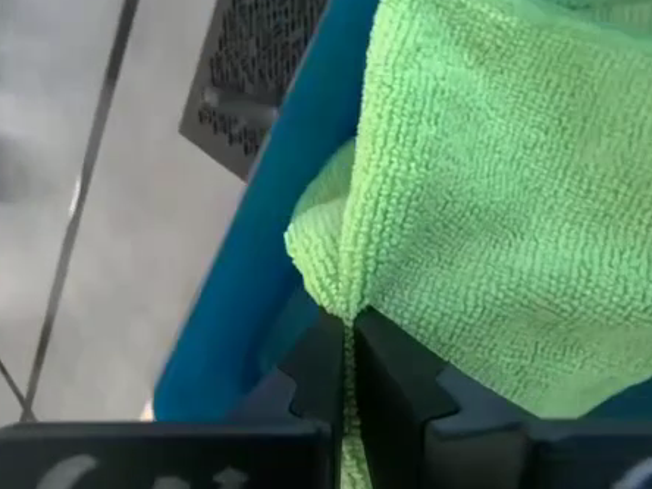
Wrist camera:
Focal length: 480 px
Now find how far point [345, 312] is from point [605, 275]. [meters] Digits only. 0.070
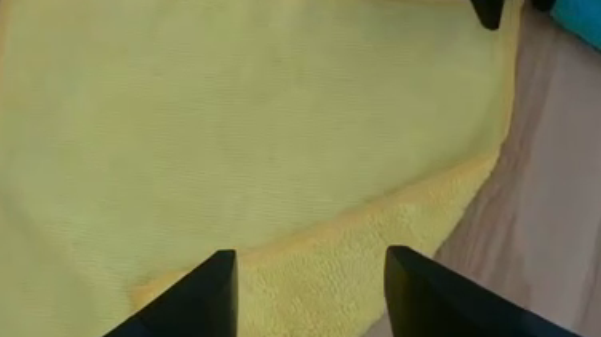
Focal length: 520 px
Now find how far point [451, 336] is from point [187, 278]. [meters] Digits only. 0.043
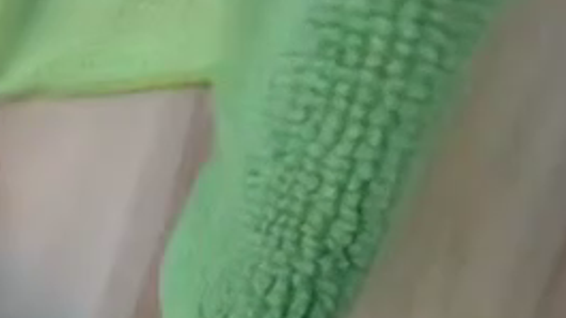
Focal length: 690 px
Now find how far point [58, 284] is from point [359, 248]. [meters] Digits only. 0.207
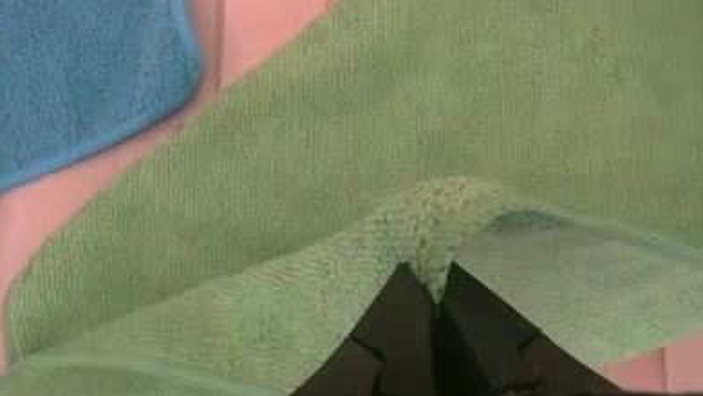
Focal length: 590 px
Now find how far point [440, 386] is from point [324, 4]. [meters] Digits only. 0.196
